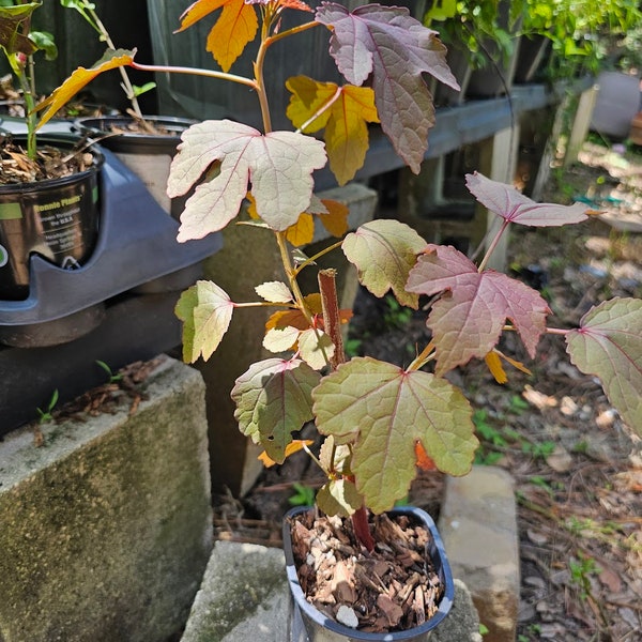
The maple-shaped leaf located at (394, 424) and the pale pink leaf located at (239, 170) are 161 millimetres apart.
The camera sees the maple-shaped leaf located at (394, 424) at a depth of 504 millimetres.
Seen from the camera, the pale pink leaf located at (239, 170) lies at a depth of 504 millimetres.
